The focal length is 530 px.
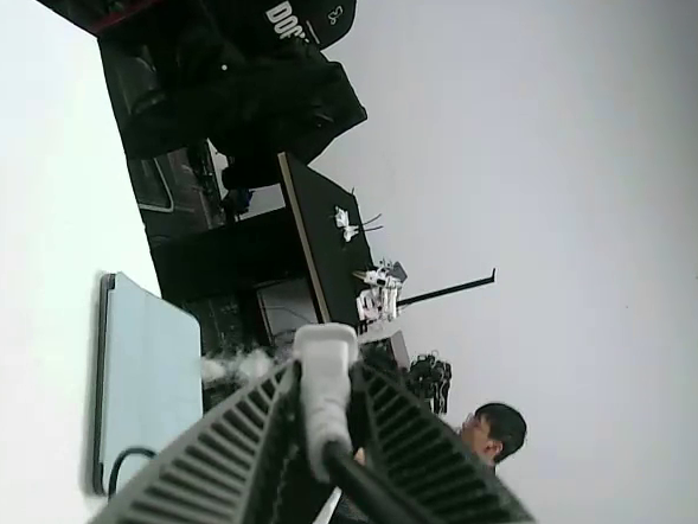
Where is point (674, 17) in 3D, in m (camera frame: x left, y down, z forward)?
(-1.419, -1.066, 2.346)

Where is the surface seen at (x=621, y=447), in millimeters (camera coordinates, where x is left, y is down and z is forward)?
(-1214, 826, 2379)

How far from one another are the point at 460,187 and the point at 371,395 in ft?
8.180

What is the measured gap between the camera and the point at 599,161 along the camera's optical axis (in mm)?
2401

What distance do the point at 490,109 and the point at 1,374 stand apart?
7.839 feet

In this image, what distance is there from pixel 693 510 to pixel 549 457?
639mm

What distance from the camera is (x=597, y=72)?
94.79 inches

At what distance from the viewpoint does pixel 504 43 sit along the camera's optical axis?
2.493 metres

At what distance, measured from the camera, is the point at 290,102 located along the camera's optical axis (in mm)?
1747

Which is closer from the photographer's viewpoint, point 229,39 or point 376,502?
point 376,502

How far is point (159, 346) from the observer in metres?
0.678

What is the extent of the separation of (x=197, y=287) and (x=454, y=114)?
4.736 ft

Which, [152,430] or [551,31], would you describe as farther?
[551,31]

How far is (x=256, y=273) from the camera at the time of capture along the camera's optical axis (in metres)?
1.848

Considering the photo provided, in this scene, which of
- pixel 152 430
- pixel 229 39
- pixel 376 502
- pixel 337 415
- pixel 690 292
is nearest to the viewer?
pixel 376 502

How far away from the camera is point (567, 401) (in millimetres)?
2424

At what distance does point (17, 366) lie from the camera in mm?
475

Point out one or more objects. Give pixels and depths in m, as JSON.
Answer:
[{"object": "white plug", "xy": [324, 395], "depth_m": 0.110}]
